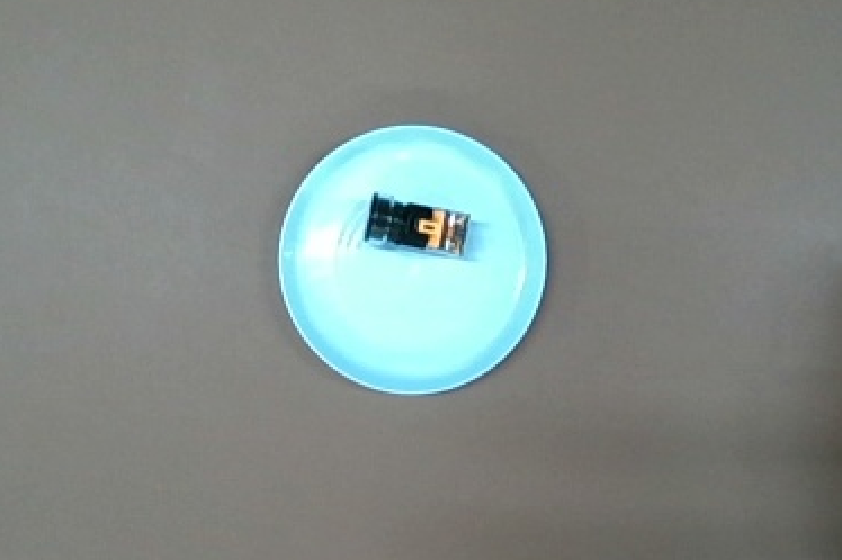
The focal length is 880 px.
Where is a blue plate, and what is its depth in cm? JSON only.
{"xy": [374, 329], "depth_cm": 62.2}
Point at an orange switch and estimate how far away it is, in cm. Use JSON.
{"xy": [419, 228], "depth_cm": 58.4}
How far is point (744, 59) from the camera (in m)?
0.615
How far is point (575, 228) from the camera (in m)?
0.623
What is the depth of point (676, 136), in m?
0.618
